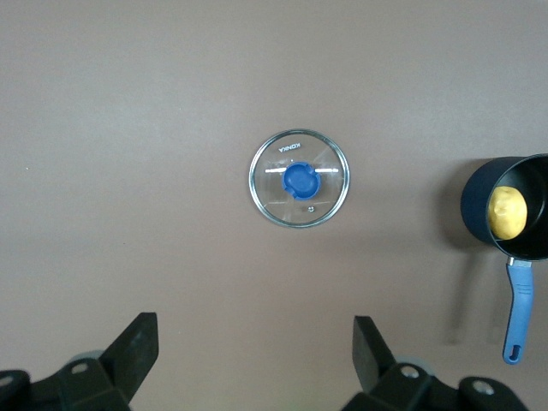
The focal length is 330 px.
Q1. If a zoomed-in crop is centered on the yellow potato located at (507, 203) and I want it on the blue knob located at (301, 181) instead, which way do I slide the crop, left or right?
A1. left

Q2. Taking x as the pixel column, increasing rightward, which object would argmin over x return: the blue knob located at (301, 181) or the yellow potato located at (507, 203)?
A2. the blue knob

